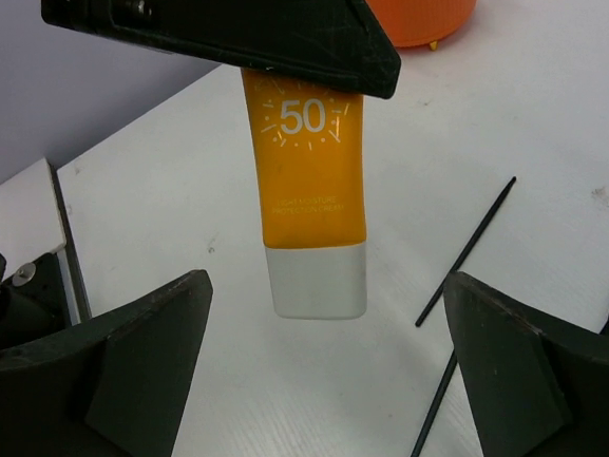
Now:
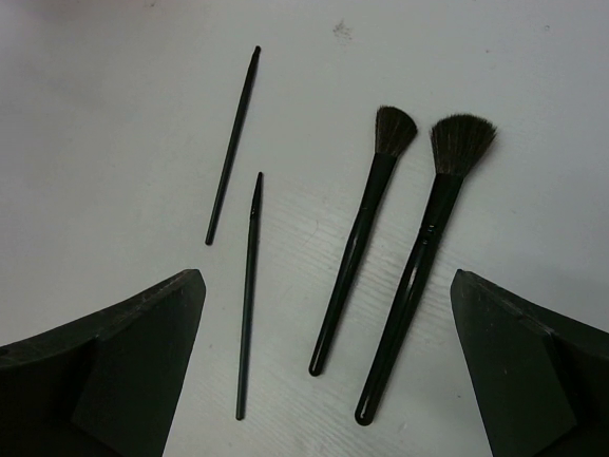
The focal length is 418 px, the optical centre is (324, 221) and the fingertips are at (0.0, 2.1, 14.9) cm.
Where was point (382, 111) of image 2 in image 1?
out of view
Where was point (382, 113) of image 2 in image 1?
out of view
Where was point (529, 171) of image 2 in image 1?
out of view
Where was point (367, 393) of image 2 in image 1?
out of view
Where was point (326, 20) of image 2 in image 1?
[587, 181]
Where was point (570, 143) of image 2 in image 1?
out of view
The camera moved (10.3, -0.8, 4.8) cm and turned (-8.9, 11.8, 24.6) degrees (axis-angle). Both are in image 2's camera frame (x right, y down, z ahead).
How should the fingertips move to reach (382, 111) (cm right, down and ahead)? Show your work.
Same point in image 1: out of view, so can't triangulate
Depth by eye ~ 27.2 cm
Right of the camera = (x - centre x) * depth / focal length = (382 - 324) * 27.2 / 418 = 3.8 cm
Down from the camera = (y - centre y) * depth / focal length = (111 - 221) * 27.2 / 418 = -7.2 cm
From the fingertips = (right, down, depth) - fingertips = (3.8, -7.2, 27.2) - (0.0, 2.1, 14.9) = (3.8, -9.3, 12.3) cm
Is that point where the fingertips would close? no
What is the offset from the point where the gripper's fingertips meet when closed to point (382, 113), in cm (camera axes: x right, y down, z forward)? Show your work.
Same point in image 1: out of view, so can't triangulate
Depth by eye ~ 27.1 cm
Right of the camera = (x - centre x) * depth / focal length = (382 - 324) * 27.1 / 418 = 3.8 cm
Down from the camera = (y - centre y) * depth / focal length = (113 - 221) * 27.1 / 418 = -7.0 cm
From the fingertips = (right, down, depth) - fingertips = (3.8, -7.0, 27.1) - (0.0, 2.1, 14.9) = (3.8, -9.1, 12.2) cm
Is that point where the fingertips would close? no
